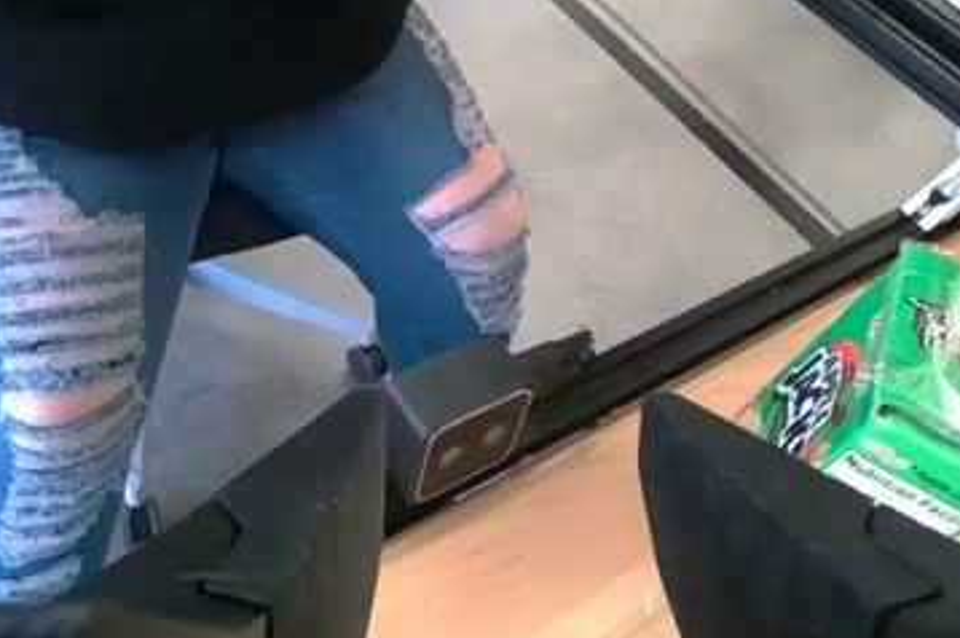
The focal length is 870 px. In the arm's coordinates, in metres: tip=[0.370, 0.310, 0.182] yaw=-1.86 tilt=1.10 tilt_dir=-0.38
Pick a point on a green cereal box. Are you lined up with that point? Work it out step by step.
Green cereal box: pixel (894, 406)
Spot straight below the gripper: below the picture
Offset right in the picture ≈ 0.119 m
Offset up in the picture ≈ 0.064 m
Picture right, in the arm's axes = (cos(yaw), sin(yaw)) = (cos(-1.86), sin(-1.86)) = (-0.285, -0.958)
Picture up, in the arm's axes = (-sin(yaw), cos(yaw)) = (0.958, -0.285)
Move = offset right * picture right + offset up * picture up = 0.119 * (-0.285, -0.958) + 0.064 * (0.958, -0.285) = (0.027, -0.132) m
Target = tip + move = (0.370, 0.310) + (0.027, -0.132) = (0.397, 0.178) m
Distance to move = sqrt(0.027^2 + (-0.132)^2) = 0.135 m
Lined up (within 0.02 m)? 0.135 >= 0.02, so no
